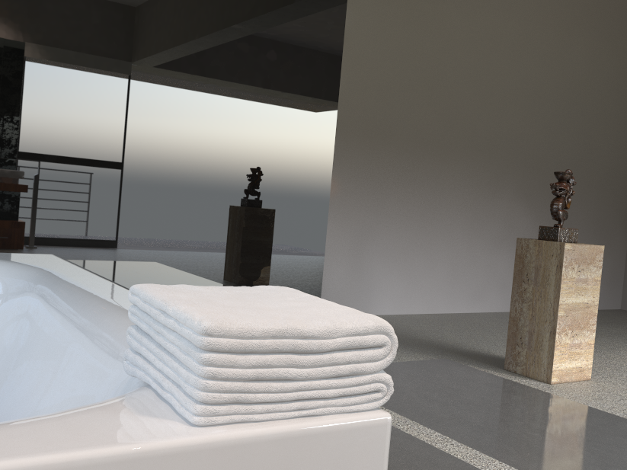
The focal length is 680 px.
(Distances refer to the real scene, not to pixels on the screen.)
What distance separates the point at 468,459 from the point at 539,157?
422cm

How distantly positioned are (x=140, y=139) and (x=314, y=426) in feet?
10.8

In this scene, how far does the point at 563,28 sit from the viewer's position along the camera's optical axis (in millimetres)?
5942

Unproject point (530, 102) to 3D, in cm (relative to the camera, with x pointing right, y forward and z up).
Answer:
(185, 578, 113)

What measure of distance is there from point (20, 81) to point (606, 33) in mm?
5193

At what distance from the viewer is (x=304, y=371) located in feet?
2.88

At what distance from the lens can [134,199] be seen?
3.91 m

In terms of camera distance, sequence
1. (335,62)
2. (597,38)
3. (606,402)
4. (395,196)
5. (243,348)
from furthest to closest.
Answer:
1. (597,38)
2. (395,196)
3. (335,62)
4. (606,402)
5. (243,348)

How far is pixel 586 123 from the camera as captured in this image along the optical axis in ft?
20.5

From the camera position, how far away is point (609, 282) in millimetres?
6664

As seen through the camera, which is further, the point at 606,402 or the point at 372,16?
the point at 372,16

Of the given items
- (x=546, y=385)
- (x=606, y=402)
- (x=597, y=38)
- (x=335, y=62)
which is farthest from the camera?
(x=597, y=38)

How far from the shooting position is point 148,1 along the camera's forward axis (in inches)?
151

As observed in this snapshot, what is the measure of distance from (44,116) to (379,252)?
2501 mm

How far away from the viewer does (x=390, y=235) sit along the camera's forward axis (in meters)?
5.03

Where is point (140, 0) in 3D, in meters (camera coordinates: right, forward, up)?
(-0.99, 3.82, 1.34)

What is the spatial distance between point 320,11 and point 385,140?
3.38 feet

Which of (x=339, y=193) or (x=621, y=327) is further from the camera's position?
(x=621, y=327)

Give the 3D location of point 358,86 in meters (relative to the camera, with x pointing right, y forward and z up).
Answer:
(0.32, 4.74, 1.05)

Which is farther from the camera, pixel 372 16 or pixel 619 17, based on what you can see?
pixel 619 17

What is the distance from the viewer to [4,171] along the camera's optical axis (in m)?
3.50

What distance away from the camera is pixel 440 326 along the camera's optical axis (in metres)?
4.78

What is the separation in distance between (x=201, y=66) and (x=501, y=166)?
278cm
